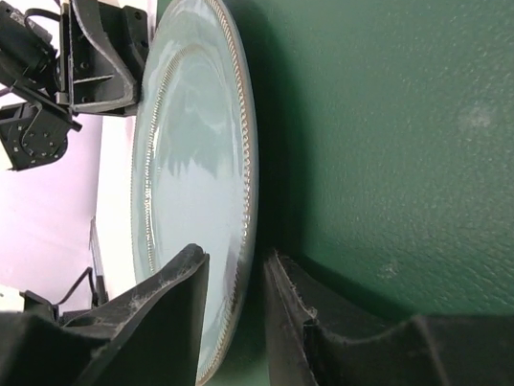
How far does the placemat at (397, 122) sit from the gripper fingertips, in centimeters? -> 7.9 centimeters.
